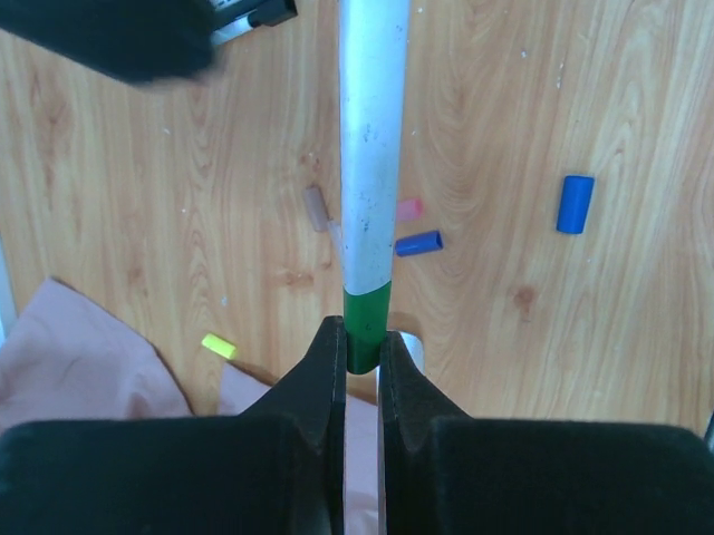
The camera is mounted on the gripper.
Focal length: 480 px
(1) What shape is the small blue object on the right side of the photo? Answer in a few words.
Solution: a short cylinder
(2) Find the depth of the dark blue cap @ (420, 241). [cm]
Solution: 31.4
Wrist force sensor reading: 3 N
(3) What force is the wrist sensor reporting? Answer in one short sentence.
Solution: The wrist sensor is reporting a force of 3 N.
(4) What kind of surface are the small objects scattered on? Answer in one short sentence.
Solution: They are on a light brown surface with a wood grain.
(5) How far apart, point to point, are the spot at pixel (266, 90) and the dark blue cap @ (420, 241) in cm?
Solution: 15.3
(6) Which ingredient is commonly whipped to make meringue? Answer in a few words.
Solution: egg whites
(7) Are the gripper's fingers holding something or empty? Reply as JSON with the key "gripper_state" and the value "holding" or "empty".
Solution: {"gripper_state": "holding"}
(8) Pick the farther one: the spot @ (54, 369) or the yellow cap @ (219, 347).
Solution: spot @ (54, 369)
